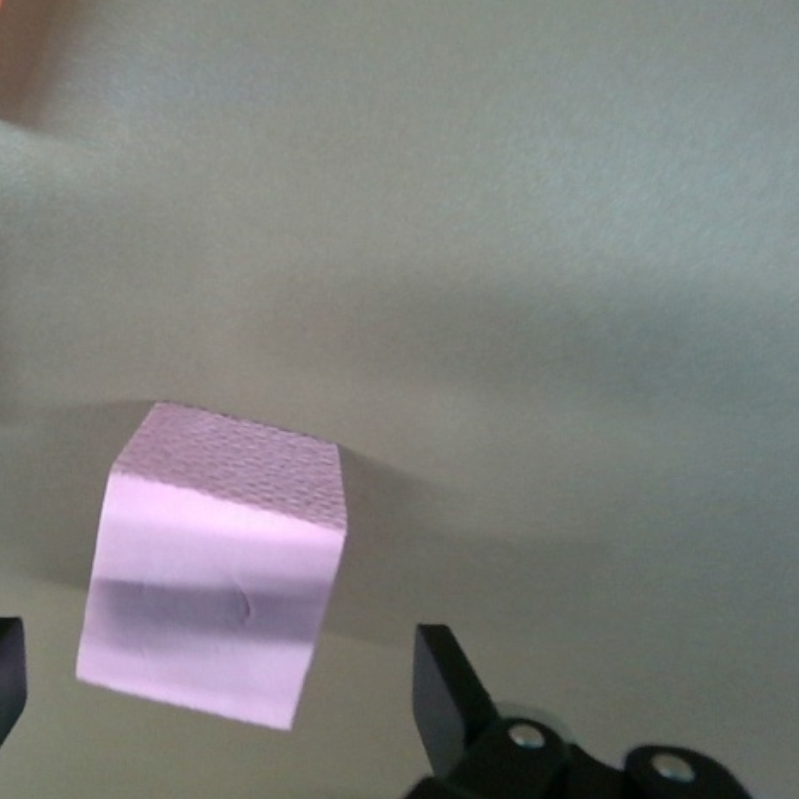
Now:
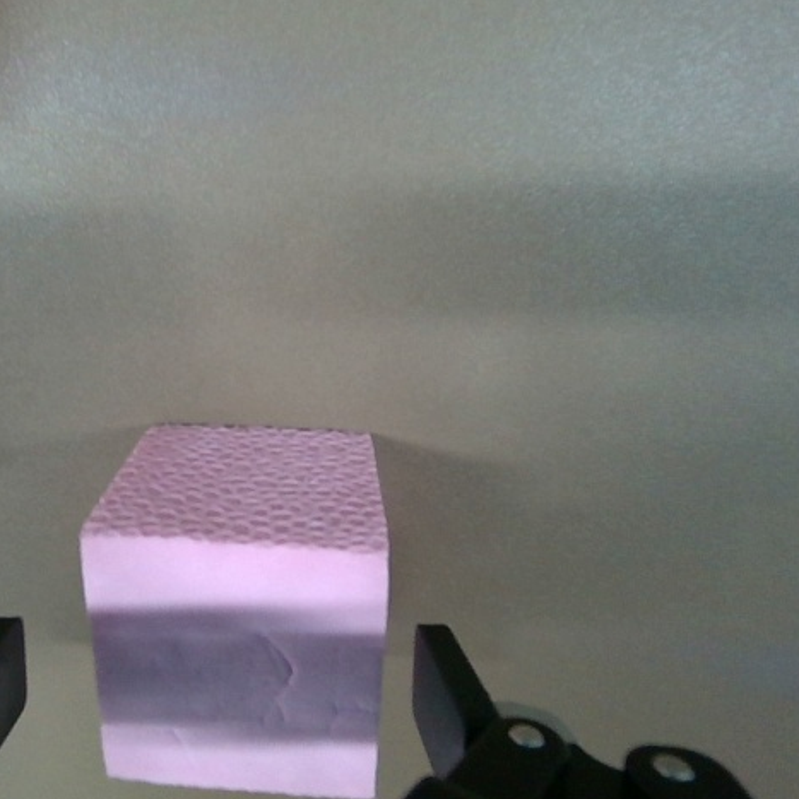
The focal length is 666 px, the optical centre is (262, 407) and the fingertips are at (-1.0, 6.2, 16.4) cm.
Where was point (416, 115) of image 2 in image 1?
[414, 197]
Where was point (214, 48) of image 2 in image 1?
[264, 114]
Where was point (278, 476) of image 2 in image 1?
[263, 461]
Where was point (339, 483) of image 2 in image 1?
[311, 476]
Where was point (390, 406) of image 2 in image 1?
[357, 425]
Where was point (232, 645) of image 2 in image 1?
[208, 582]
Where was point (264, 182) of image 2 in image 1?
[285, 226]
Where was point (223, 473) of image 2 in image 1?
[220, 449]
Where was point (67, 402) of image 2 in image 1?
[87, 376]
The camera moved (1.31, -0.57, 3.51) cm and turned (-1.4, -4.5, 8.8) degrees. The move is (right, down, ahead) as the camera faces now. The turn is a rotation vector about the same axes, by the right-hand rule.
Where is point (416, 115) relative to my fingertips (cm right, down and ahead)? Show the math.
In image 1: (414, 197)
Lens distortion: small
Corrected for the turn = (414, 197) rotated by (1.4, 4.5, -8.8) degrees = (435, 149)
Shift in y = 149 - 115 = 34 px
Pixels from centre = 149 - 407 = -258 px
Depth = (focal length * move down - pixels from centre * move ahead) / shift = (666 * (-0.57) - (-258) * 3.51) / 34 = (-379.62 - (-905.58)) / 34 = 525.96 / 34 = 15.5 cm
Right of the camera = (x - centre x) * depth / focal length = (416 - 262) * 15.5 / 666 = 3.6 cm
Down from the camera = (y - centre y) * depth / focal length = (115 - 407) * 15.5 / 666 = -6.8 cm
Offset = (right, down, depth) - fingertips = (3.6, -6.8, 15.5) - (-1.0, 6.2, 16.4) = (4.6, -13.0, -0.9) cm
Between the fingers? no
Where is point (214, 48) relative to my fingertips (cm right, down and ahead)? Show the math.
In image 1: (264, 114)
Lens distortion: small
Corrected for the turn = (264, 114) rotated by (1.4, 4.5, -8.8) degrees = (270, 93)
Shift in x = 270 - 214 = 56 px
Pixels from centre = 270 - 262 = 8 px
Depth = (focal length * move right - pixels from centre * move ahead) / shift = (666 * 1.31 - 8 * 3.51) / 56 = (872.46 - 28.08) / 56 = 844.38 / 56 = 15.1 cm
Right of the camera = (x - centre x) * depth / focal length = (214 - 262) * 15.1 / 666 = -1.1 cm
Down from the camera = (y - centre y) * depth / focal length = (48 - 407) * 15.1 / 666 = -8.1 cm
Offset = (right, down, depth) - fingertips = (-1.1, -8.1, 15.1) - (-1.0, 6.2, 16.4) = (-0.1, -14.3, -1.3) cm
Between the fingers? no
